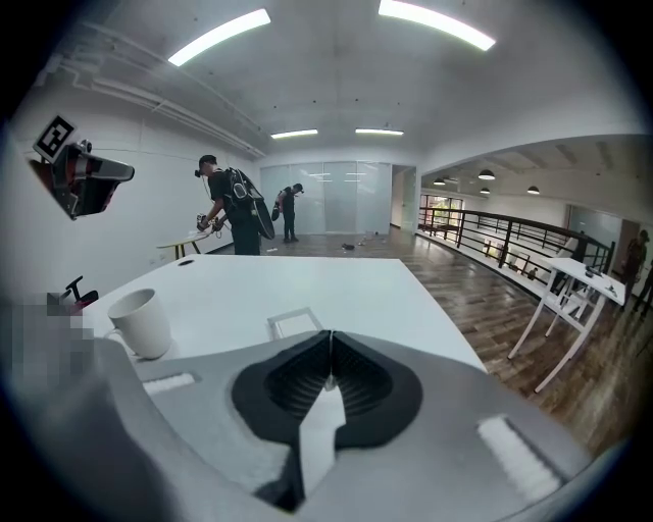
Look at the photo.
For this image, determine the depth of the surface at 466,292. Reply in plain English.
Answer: About 1.5m.
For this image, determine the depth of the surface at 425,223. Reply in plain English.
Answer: About 4.4m.
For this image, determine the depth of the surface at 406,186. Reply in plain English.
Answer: About 4.5m.
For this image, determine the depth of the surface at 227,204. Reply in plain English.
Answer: About 1.2m.
